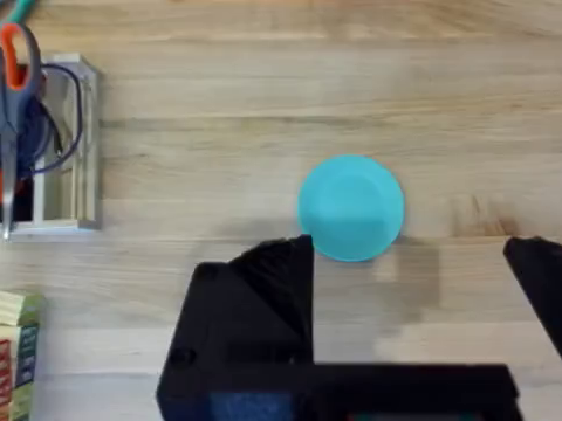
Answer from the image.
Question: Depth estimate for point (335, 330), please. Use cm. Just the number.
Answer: 44.5

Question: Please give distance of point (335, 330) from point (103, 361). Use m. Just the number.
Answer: 0.244

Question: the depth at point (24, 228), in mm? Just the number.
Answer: 437

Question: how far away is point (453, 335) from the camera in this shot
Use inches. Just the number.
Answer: 17.2

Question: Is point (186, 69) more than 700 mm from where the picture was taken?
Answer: no

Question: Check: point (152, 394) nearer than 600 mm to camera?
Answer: yes

